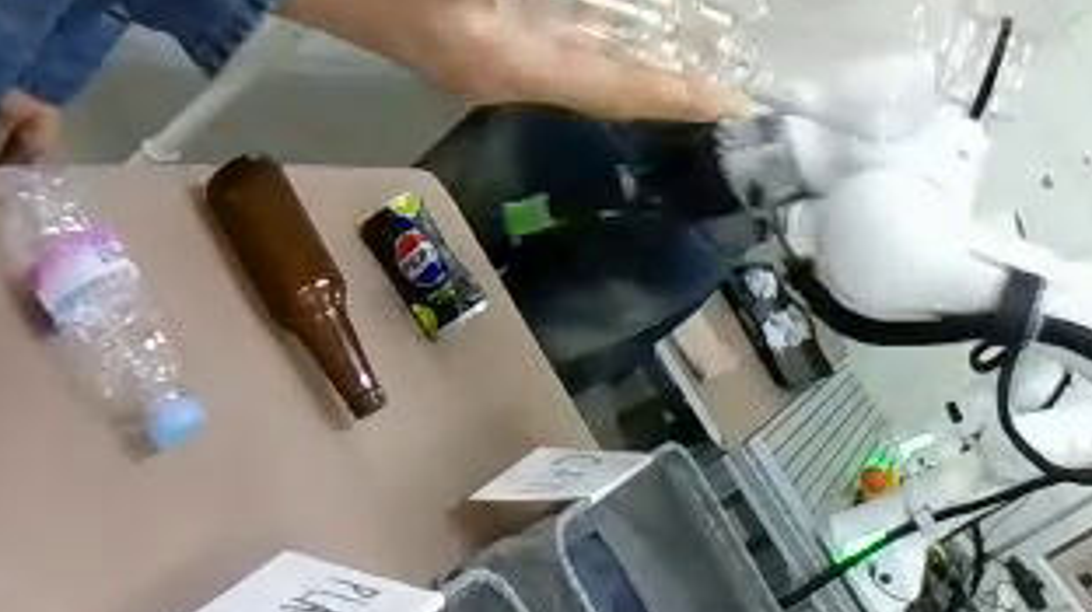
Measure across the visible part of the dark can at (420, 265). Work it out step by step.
True size ≈ 11.0 cm
Opposite edges: (381, 207), (458, 320)
Size in pixels = √((458 − 381)² + (320 − 207)²) = 137 px
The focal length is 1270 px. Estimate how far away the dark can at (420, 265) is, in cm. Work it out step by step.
Depth = focal length × true size / size in pixels = 1270 × 11.0 / 137 = 102.0 cm
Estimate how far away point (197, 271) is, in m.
0.783
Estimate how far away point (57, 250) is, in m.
0.626
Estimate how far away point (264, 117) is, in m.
2.634
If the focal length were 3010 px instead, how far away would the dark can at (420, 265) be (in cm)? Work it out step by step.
Depth = focal length × true size / size in pixels = 3010 × 11.0 / 137 = 241.7 cm
